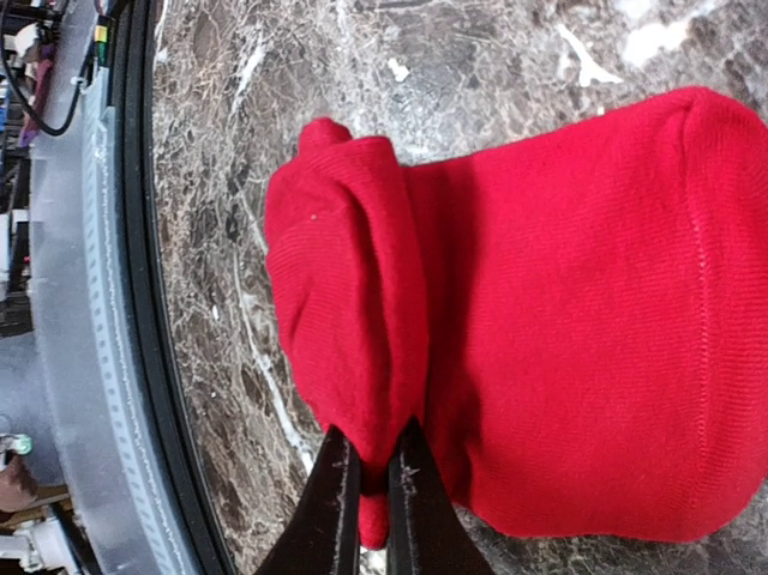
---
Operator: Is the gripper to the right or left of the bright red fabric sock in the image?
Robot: Left.
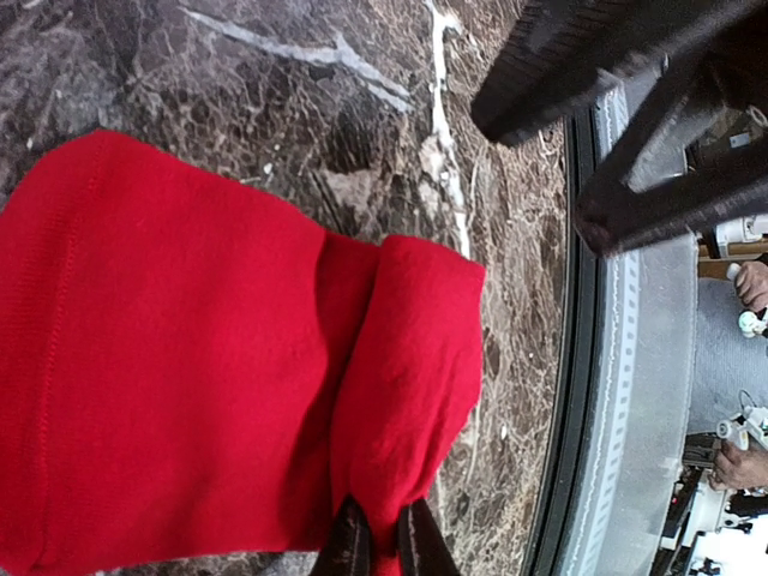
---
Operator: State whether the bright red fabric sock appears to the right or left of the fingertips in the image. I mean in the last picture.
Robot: Left.
